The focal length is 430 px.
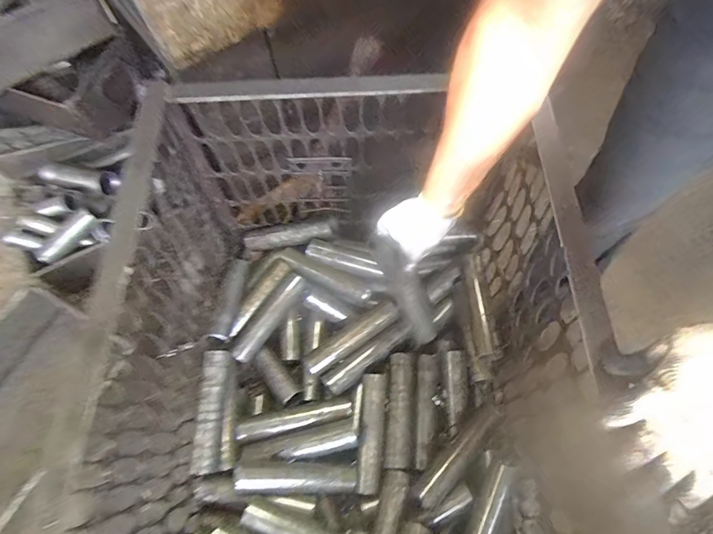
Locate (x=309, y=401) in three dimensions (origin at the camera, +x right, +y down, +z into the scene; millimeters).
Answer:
(-83, 236, 762)

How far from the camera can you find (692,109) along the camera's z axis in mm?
456

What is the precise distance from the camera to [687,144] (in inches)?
18.97

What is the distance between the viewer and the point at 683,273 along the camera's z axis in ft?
3.577

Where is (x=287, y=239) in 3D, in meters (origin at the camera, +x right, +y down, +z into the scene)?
(-0.133, -0.054, 0.832)

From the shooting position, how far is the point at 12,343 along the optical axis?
3.107ft

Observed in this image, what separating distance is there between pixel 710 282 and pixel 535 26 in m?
1.069

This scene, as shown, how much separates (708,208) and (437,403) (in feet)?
2.892

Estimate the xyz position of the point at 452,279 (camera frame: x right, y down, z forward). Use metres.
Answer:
(0.181, 0.023, 0.822)

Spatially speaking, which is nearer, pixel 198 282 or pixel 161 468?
pixel 161 468

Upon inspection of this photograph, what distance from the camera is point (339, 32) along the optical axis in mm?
727

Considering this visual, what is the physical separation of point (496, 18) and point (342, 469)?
63.2 centimetres

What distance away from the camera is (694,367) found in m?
0.331

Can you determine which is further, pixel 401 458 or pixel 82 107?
pixel 82 107

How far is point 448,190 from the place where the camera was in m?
0.492

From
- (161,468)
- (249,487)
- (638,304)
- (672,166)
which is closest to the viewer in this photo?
(672,166)

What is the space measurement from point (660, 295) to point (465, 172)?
0.915 meters

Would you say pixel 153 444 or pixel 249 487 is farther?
pixel 249 487

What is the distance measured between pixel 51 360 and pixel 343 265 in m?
0.760

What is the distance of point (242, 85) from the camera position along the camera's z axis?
54.8 centimetres

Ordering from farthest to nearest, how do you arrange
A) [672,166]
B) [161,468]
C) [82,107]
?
[82,107] > [161,468] > [672,166]

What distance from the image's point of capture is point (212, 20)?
1.942 feet

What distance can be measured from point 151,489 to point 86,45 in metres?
0.966
